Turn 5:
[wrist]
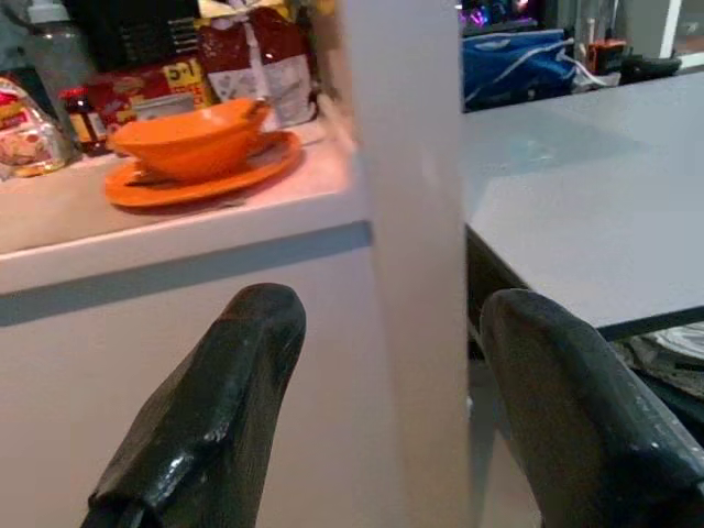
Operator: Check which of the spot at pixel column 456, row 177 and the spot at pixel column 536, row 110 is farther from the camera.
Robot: spot at pixel column 536, row 110
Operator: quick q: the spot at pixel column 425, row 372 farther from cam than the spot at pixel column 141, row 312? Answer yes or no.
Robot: yes
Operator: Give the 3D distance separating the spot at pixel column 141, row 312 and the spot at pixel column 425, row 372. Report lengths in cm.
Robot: 32.4
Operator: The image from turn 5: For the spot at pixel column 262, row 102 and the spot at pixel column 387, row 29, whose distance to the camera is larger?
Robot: spot at pixel column 262, row 102
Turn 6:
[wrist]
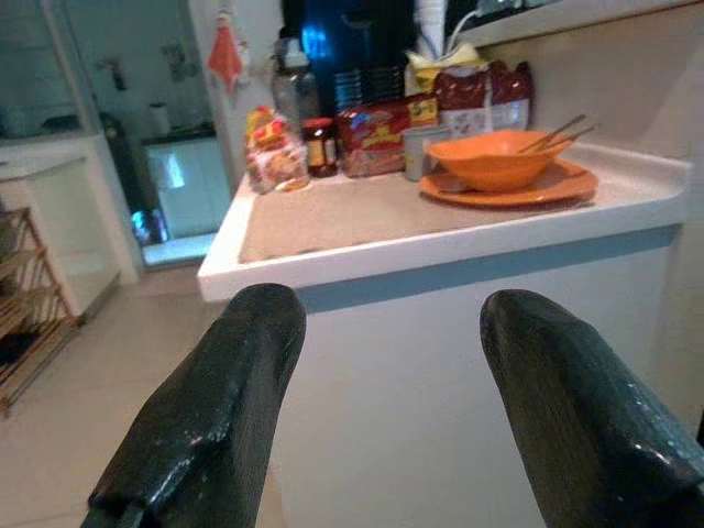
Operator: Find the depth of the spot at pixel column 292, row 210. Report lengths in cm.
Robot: 66.1
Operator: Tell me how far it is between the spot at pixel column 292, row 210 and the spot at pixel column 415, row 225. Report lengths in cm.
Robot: 21.2
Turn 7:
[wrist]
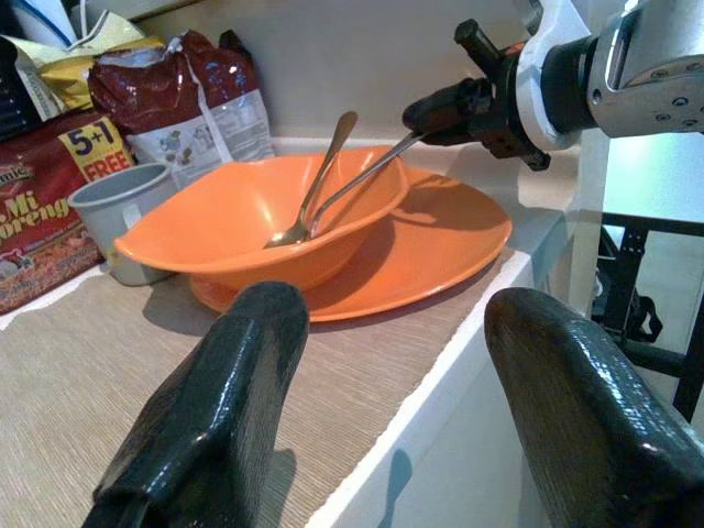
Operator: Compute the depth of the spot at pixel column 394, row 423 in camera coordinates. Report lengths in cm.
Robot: 20.8
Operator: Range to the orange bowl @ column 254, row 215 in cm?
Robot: 36.7
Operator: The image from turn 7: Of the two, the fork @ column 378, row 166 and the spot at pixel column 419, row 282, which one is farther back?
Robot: fork @ column 378, row 166
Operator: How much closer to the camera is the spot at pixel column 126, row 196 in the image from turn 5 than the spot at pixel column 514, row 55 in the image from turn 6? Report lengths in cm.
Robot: 37.0
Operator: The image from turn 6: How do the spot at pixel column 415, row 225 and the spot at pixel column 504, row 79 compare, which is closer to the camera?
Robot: spot at pixel column 415, row 225
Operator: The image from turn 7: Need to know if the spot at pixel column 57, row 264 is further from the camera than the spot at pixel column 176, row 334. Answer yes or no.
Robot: yes
